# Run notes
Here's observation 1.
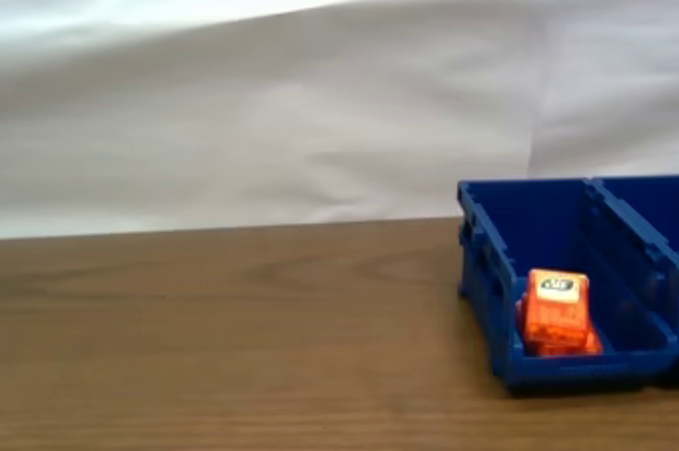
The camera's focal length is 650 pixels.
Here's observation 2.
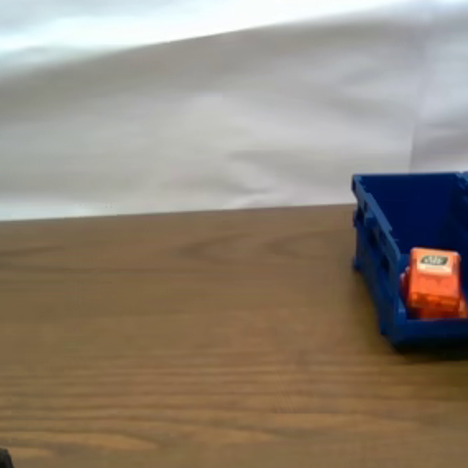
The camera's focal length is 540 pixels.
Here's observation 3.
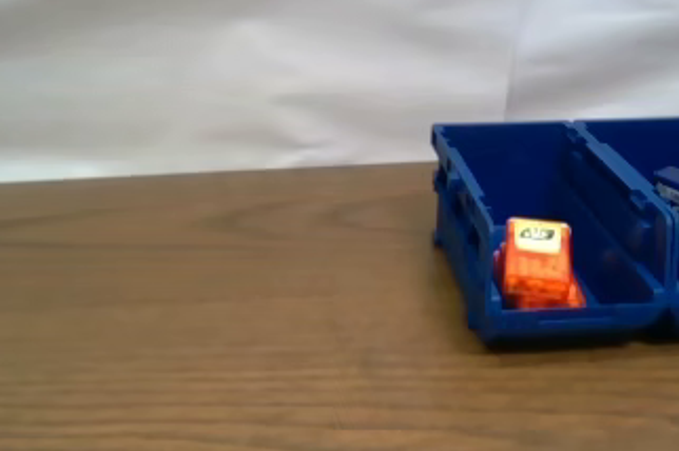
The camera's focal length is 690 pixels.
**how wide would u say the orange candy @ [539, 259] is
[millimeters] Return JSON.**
{"result_mm": 42}

